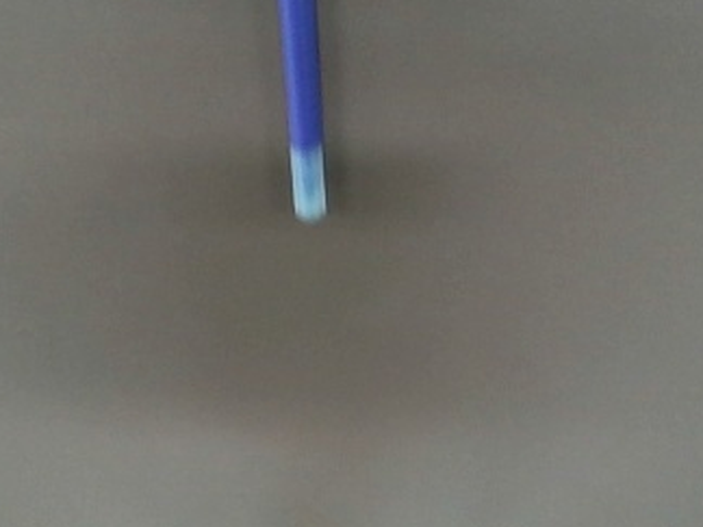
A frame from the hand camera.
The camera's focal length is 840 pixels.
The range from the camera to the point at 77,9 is 370 millimetres.
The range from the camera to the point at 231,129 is 401 millimetres.
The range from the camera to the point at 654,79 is 390 millimetres.
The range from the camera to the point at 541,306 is 453 millimetres.
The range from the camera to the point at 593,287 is 447 millimetres.
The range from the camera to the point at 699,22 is 377 millimetres.
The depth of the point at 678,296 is 450 millimetres.
